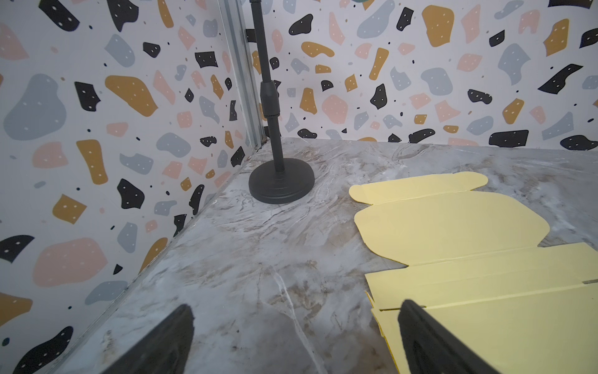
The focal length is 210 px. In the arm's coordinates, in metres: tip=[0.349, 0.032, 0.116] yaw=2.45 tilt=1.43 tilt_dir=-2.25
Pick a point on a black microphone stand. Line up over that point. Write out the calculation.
Black microphone stand: pixel (281, 181)
Going straight down, the gripper lands: below the picture
Offset right in the picture ≈ -0.026 m
Offset up in the picture ≈ 0.248 m
Picture right, in the arm's axes = (cos(yaw), sin(yaw)) = (cos(2.45), sin(2.45)) = (-0.770, 0.638)
Picture up, in the arm's axes = (-sin(yaw), cos(yaw)) = (-0.638, -0.770)
Move = offset right × picture right + offset up × picture up = -0.026 × (-0.770, 0.638) + 0.248 × (-0.638, -0.770) = (-0.138, -0.208) m
New position = tip + move = (0.349, 0.032) + (-0.138, -0.208) = (0.211, -0.176) m
Distance to move = √((-0.138)² + (-0.208)²) = 0.250 m
Lined up already (within 0.02 m)? 0.250 ≥ 0.02, so no
